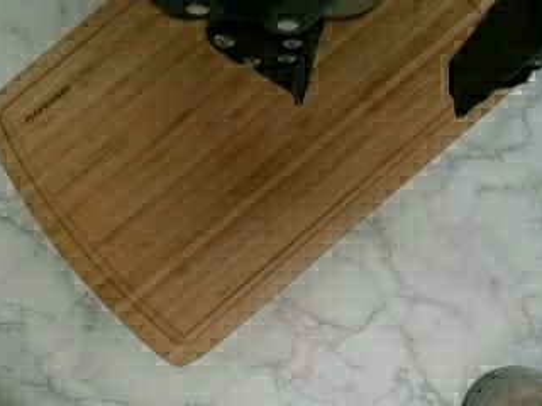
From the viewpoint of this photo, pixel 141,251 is 43.8 centimeters away.
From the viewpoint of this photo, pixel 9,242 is 46.2 centimeters away.
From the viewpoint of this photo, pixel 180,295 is 43.1 centimeters away.
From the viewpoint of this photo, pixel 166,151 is 44.8 centimeters away.
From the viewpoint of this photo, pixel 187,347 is 42.5 centimeters away.
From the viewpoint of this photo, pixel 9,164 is 45.7 centimeters away.
